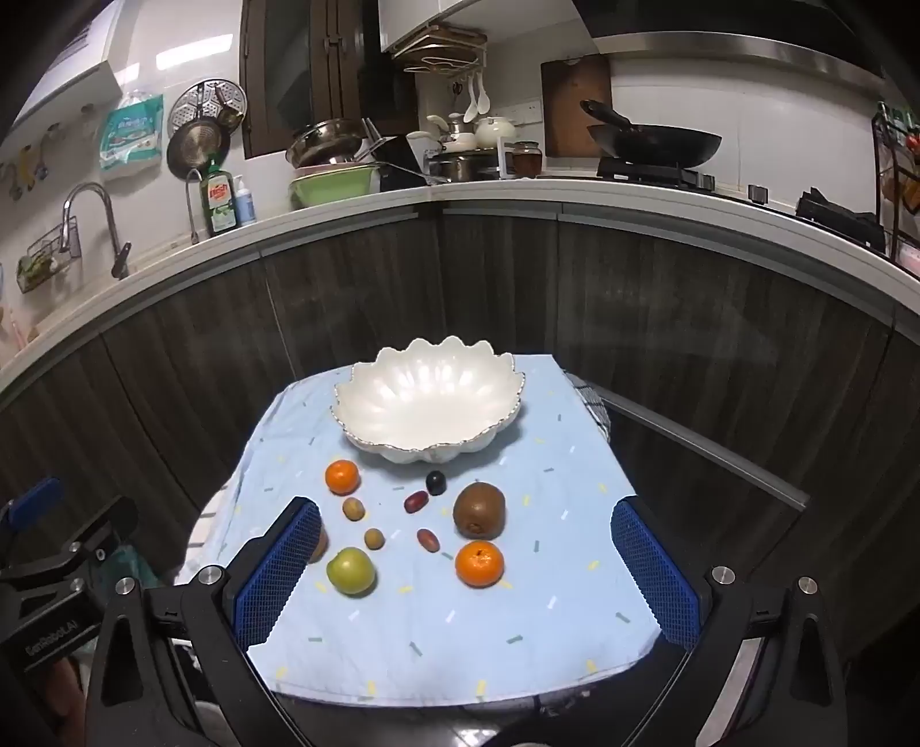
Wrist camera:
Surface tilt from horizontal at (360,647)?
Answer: Approximately 0 degrees.
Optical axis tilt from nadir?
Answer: Approximately 60 degrees.
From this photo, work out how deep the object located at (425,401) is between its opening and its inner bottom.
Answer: Approximately 6 cm.
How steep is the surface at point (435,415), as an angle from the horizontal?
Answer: Approximately 1 degree.
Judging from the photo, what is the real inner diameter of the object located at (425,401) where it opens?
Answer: Approximately 27 cm.
